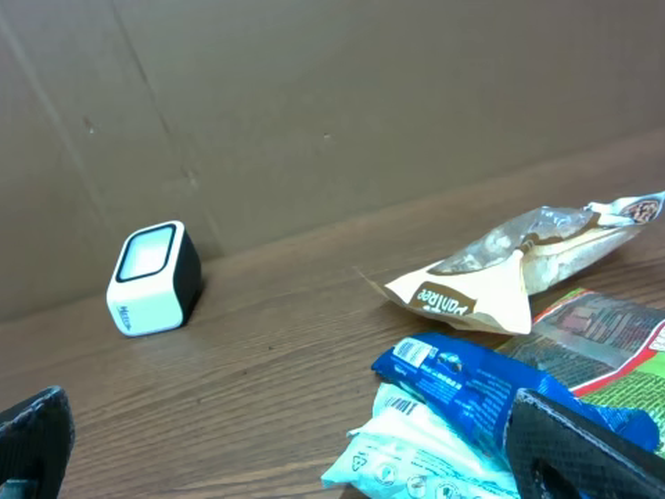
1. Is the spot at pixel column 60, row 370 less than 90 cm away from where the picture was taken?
yes
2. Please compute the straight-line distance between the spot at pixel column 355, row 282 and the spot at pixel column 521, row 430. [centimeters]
That's roughly 39.4 cm.
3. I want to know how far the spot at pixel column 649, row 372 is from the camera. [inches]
It's about 9.6 in away.
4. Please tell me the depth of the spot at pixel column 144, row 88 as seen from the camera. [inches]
The camera is 21.9 in from the spot at pixel column 144, row 88.
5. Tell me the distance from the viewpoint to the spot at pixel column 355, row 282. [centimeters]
Roughly 48.7 cm from the viewpoint.
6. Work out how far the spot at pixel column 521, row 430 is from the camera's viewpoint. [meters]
Somewhere near 0.093 m.
